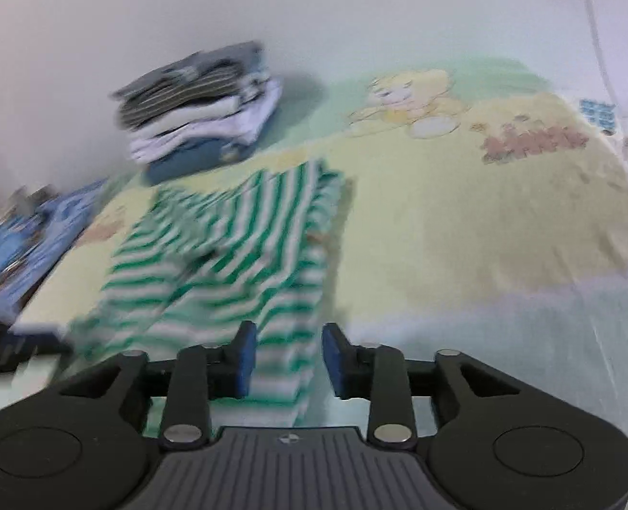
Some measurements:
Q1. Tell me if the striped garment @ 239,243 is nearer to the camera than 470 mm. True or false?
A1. true

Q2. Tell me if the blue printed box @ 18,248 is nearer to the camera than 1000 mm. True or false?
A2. true

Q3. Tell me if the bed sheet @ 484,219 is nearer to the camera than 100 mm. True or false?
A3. false

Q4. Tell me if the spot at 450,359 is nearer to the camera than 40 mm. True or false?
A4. false

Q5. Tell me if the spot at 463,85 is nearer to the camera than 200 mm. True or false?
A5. false

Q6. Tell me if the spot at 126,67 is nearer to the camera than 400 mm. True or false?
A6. false

